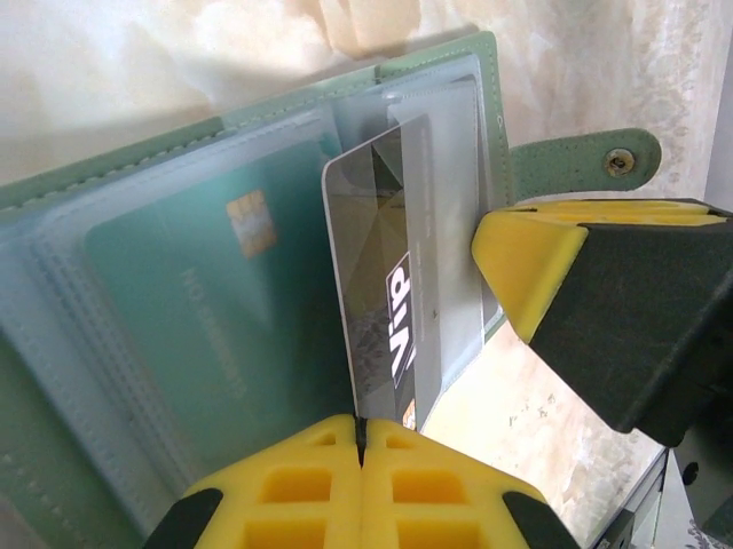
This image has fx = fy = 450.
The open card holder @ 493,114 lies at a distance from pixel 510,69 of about 4 cm.
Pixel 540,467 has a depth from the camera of 24 cm.
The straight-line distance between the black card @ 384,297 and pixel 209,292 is 4 cm.
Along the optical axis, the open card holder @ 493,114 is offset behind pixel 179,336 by 7 cm.
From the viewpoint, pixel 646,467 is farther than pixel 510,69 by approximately 32 cm.
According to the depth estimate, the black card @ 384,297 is 10 cm from the camera.
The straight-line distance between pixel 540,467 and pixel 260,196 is 23 cm.
